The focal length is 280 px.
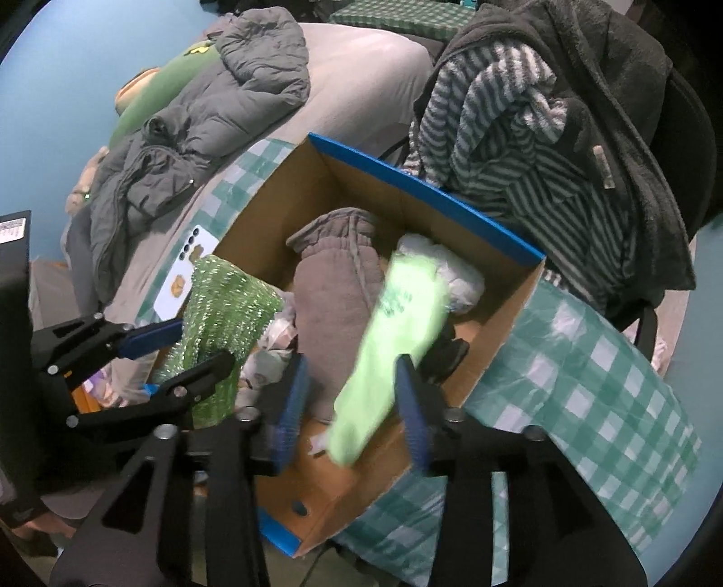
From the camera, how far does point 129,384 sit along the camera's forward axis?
0.732 metres

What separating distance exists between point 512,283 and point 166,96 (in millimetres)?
1462

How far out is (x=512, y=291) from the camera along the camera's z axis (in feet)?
0.671

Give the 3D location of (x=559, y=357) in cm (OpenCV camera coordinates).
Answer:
(21.6, 6.8, 22.3)

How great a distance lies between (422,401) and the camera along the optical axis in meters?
0.092

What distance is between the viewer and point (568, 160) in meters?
0.284

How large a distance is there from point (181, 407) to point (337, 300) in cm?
16.3

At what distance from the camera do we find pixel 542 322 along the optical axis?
0.236 m

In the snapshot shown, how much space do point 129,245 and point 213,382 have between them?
108.4 centimetres

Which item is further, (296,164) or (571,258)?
(571,258)

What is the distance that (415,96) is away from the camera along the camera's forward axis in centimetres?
82.6

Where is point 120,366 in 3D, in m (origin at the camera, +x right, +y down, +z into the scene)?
(-0.853, 0.277, 0.751)

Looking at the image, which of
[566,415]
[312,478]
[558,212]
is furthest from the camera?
[558,212]

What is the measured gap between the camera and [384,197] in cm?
24.8

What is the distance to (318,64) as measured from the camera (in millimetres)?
757

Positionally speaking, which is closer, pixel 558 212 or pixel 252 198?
pixel 252 198

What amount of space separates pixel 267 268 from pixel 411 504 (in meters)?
0.305
